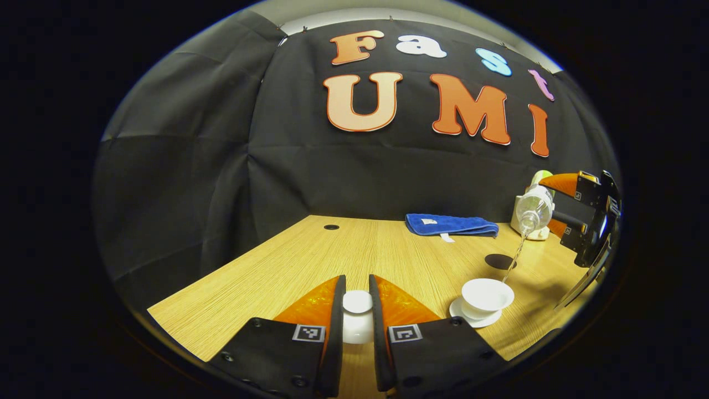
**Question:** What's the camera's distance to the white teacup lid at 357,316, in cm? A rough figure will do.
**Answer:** It's roughly 9 cm from the lens.

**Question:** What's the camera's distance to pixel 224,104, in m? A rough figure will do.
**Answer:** It's about 0.40 m away.

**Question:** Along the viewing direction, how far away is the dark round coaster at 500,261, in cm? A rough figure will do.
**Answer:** It's about 33 cm away.

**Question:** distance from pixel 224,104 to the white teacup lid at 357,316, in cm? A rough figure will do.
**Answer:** Approximately 74 cm.

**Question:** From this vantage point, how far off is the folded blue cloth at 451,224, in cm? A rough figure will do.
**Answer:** Maybe 61 cm.

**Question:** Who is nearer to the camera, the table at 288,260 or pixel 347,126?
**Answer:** Closer: the table at 288,260

